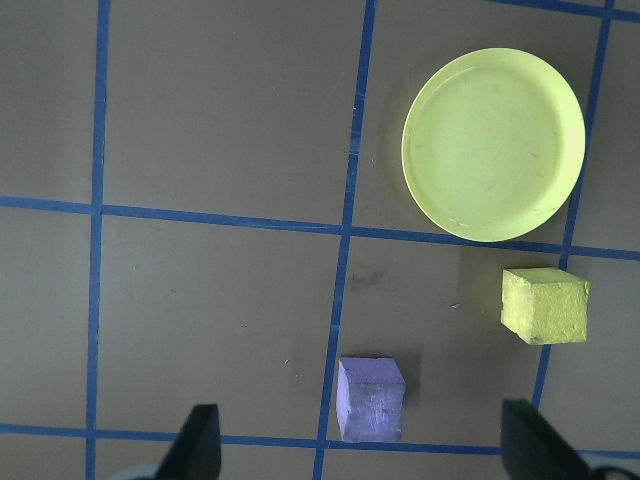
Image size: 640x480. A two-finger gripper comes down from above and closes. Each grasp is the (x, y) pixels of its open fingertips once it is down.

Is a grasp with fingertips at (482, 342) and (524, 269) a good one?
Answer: No

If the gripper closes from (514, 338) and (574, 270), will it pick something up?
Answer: Yes

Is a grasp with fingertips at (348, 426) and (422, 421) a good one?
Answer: No

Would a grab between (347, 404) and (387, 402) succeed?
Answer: No

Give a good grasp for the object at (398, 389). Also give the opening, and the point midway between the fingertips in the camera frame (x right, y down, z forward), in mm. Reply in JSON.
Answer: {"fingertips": [[331, 395], [406, 398]], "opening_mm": 77, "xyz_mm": [46, 161, 471]}

